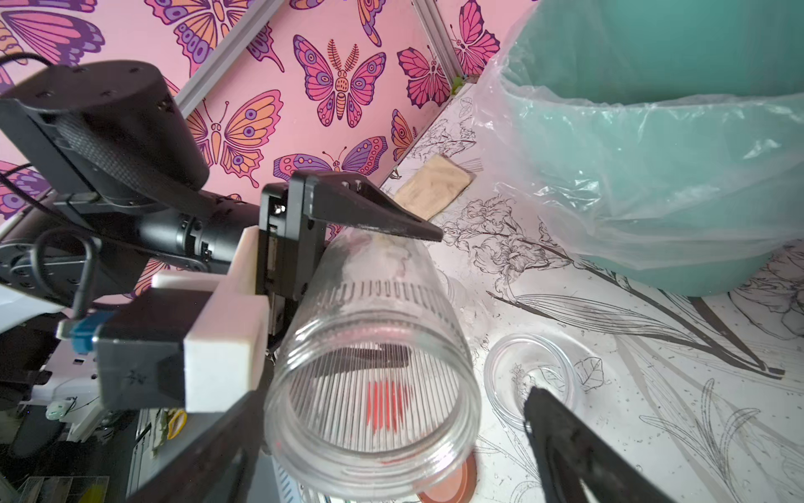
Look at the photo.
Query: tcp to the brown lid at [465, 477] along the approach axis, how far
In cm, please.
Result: 11.8
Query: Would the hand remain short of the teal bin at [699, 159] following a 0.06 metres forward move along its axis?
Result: Yes.
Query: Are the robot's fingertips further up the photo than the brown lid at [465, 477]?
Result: Yes.
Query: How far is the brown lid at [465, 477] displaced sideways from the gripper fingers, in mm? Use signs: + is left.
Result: -79
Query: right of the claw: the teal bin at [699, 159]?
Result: Yes.
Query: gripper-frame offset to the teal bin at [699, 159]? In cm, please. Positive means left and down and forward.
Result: (-16.0, -5.9, 9.2)
